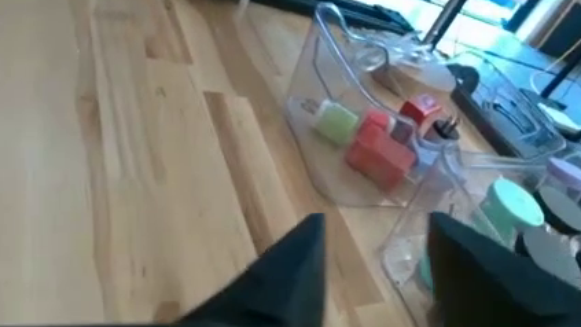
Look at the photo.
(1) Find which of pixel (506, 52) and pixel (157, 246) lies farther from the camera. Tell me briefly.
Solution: Pixel (506, 52), by depth.
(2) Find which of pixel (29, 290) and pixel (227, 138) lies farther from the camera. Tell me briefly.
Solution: Pixel (227, 138), by depth.
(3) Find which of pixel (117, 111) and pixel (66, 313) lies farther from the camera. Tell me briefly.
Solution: Pixel (117, 111), by depth.
